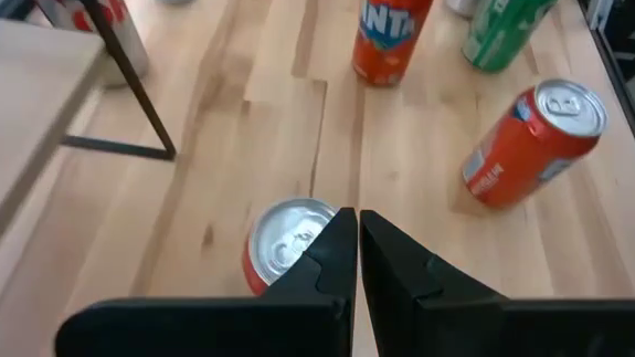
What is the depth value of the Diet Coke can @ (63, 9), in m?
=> Roughly 0.29 m
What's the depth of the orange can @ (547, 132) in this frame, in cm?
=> Roughly 25 cm
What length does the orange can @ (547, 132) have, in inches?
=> Roughly 5 in
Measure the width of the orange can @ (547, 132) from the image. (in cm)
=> Roughly 6 cm
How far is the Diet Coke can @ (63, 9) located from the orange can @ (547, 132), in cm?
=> Roughly 39 cm
